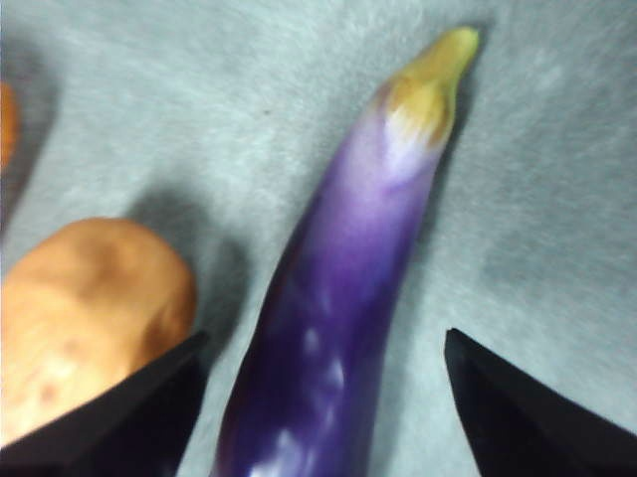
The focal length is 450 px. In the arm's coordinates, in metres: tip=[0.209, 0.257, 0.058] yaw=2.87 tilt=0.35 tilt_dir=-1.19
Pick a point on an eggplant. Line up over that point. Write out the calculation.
Eggplant: at (338, 288)
Spot straight below the gripper: (330, 344)
Gap right in the picture ≈ 0.005 m
Gap up in the picture ≈ 0.019 m
Picture right, in the arm's axes = (cos(yaw), sin(yaw)) = (cos(2.87), sin(2.87)) = (-0.963, 0.268)
Picture up, in the arm's axes = (-sin(yaw), cos(yaw)) = (-0.268, -0.963)
Move = gap right * picture right + gap up * picture up = 0.005 * (-0.963, 0.268) + 0.019 * (-0.268, -0.963) = (-0.010, -0.017) m
Target = tip + move = (0.209, 0.257) + (-0.010, -0.017) = (0.199, 0.240) m
Distance to move = sqrt((-0.010)^2 + (-0.017)^2) = 0.01972 m
Lined up before moving (within 0.02 m)? 0.01972 < 0.02, so yes
